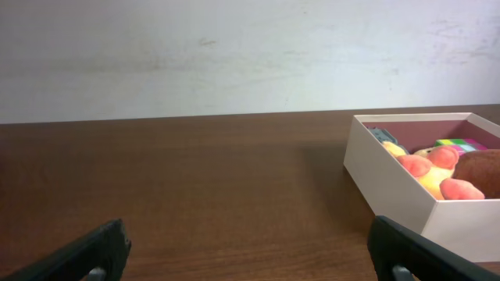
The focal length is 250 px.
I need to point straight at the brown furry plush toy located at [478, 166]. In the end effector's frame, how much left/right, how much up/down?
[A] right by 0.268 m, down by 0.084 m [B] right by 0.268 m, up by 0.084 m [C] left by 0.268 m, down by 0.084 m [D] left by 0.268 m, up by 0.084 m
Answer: A
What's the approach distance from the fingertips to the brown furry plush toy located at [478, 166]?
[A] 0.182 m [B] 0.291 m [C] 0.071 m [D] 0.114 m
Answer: A
